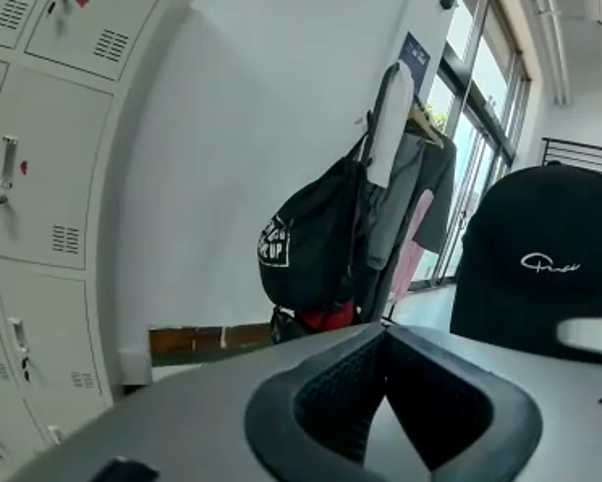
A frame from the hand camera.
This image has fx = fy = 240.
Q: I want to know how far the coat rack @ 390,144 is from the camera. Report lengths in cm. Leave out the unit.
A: 76.4
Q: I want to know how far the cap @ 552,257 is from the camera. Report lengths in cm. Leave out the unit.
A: 13.3
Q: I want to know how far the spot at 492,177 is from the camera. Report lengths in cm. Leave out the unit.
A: 302.0
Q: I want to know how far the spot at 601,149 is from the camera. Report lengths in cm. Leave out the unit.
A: 227.4
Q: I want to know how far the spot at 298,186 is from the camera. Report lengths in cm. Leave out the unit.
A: 128.7
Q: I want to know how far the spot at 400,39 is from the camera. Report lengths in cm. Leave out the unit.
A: 115.3
